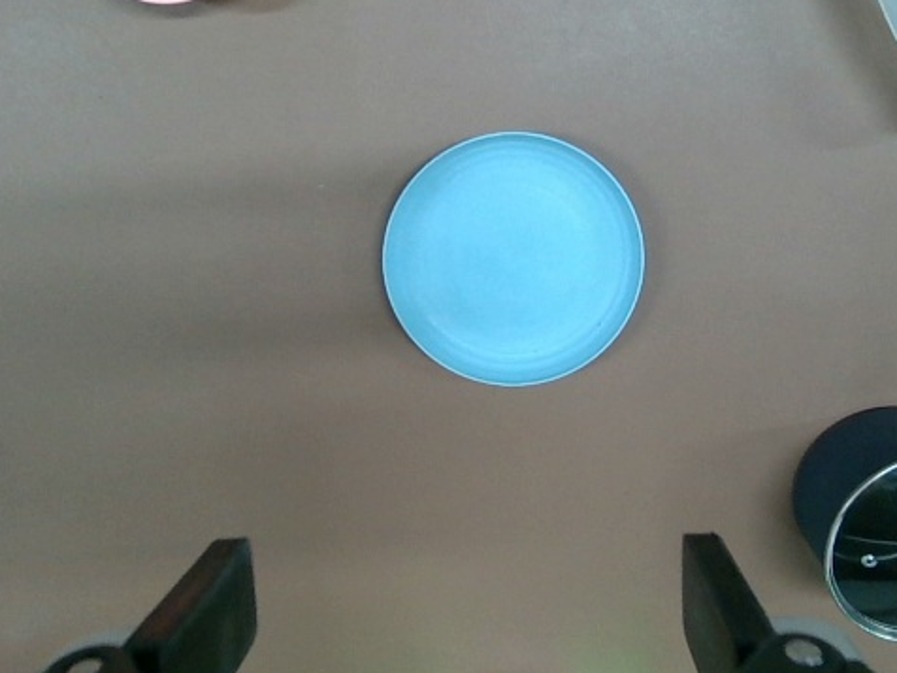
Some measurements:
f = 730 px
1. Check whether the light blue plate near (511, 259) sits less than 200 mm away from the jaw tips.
Nope
